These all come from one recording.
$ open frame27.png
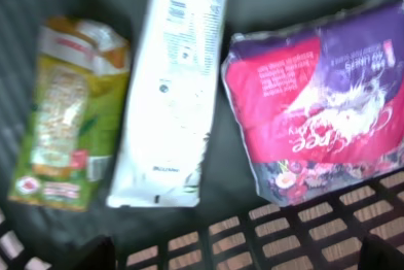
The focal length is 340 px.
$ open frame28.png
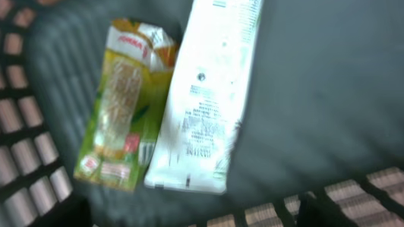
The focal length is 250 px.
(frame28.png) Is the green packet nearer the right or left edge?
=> Left
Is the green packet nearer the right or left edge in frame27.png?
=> Left
